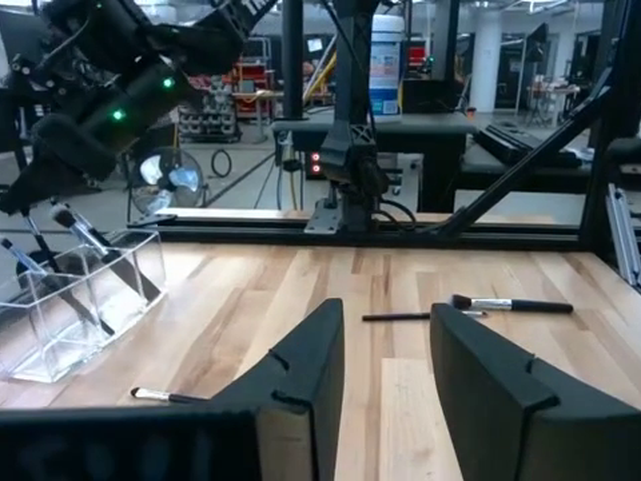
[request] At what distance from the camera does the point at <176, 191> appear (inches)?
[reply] About 125.9 inches
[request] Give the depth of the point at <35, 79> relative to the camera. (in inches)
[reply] About 15.7 inches
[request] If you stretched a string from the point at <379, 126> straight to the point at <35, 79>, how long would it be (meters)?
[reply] About 0.681 meters
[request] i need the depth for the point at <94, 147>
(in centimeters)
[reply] About 38.9 centimeters
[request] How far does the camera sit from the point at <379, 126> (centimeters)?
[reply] About 95.1 centimeters
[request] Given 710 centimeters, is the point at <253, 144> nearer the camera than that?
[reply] Yes
